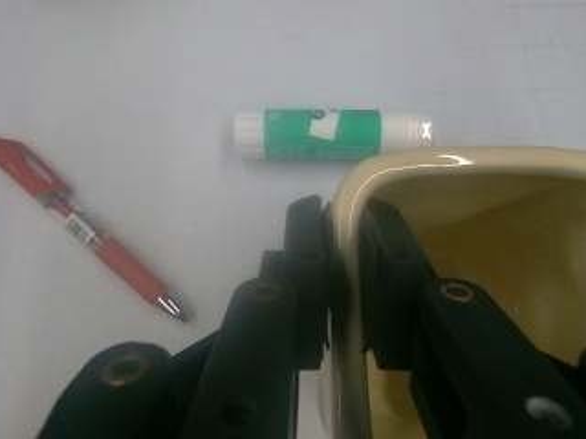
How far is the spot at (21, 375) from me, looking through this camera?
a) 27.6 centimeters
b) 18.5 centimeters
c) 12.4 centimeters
b)
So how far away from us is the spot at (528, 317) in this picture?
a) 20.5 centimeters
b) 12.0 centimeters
b)
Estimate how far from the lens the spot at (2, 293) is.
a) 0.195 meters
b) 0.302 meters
a)
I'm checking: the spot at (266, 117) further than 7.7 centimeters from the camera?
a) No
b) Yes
b)
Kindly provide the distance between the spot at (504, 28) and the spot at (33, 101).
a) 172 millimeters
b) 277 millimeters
b)
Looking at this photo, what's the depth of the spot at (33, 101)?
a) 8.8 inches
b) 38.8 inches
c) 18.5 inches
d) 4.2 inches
a)
